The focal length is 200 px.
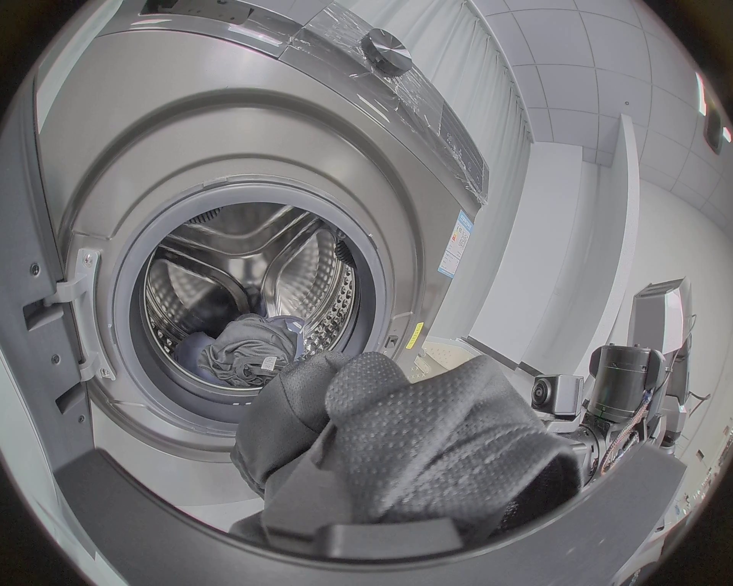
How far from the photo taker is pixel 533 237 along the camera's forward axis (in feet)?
6.057

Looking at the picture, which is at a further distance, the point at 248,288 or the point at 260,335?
the point at 248,288

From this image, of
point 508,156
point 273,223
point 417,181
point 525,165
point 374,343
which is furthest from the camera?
point 525,165

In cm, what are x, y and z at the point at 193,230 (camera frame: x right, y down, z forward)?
(-34.5, -12.5, 31.3)

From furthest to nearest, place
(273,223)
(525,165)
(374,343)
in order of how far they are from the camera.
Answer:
(525,165) > (273,223) > (374,343)

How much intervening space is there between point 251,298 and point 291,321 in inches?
4.37

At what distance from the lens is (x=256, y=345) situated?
1.036ft

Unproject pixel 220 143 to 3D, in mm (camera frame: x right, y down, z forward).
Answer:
(-111, -115, 109)

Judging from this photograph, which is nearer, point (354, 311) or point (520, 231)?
point (354, 311)

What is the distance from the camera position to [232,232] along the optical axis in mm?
359

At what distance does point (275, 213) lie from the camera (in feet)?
1.316

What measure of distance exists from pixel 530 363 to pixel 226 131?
113.57 inches

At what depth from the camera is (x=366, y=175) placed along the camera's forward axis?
18.8cm

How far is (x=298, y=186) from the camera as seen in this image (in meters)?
0.154

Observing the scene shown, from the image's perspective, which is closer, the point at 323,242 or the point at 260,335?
the point at 260,335

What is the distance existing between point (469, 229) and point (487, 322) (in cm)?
229.9

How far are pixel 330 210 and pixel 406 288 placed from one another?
0.168 m

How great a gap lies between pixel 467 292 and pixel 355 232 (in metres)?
1.881

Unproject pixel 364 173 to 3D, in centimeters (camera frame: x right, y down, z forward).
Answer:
(0.0, -12.3, 18.6)

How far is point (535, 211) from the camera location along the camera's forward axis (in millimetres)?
1825

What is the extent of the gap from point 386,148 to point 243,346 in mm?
360

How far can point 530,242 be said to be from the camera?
1.873 meters

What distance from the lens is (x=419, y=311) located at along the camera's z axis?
0.331 metres
